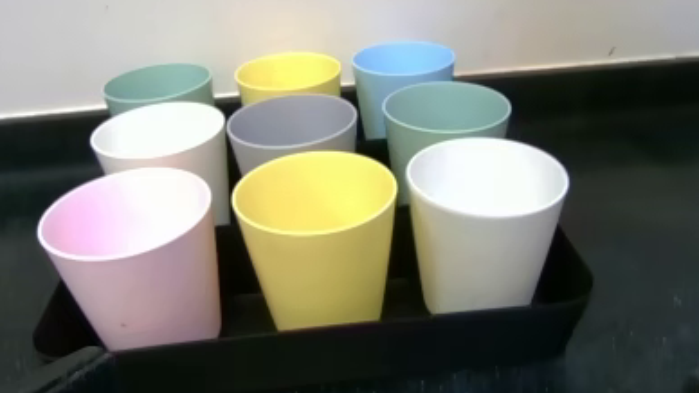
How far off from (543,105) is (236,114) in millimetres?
275

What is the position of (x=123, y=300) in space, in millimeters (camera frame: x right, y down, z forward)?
(-96, 44, 250)

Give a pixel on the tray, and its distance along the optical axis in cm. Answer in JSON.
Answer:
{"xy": [344, 348], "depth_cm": 26.9}

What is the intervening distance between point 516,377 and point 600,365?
0.04 meters

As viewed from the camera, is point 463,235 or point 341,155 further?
point 341,155

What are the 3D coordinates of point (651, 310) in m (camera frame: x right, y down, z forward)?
(0.164, 0.062, 0.308)

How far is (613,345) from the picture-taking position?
29.0 cm

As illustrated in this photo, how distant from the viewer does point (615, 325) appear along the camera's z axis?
302 mm

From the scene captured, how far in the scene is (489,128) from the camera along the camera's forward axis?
321 millimetres

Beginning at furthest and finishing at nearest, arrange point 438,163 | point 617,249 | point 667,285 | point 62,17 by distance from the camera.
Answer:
point 62,17, point 617,249, point 667,285, point 438,163

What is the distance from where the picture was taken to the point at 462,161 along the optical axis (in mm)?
294

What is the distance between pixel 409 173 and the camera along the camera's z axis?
0.887 ft

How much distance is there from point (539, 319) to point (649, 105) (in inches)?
12.84

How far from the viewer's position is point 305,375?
27.7 cm

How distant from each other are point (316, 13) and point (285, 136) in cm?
13.3

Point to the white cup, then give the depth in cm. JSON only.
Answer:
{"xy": [485, 224], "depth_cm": 24.2}

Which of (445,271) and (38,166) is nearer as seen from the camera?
(445,271)

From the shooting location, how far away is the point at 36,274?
37.5 cm

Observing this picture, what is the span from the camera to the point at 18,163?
0.48m
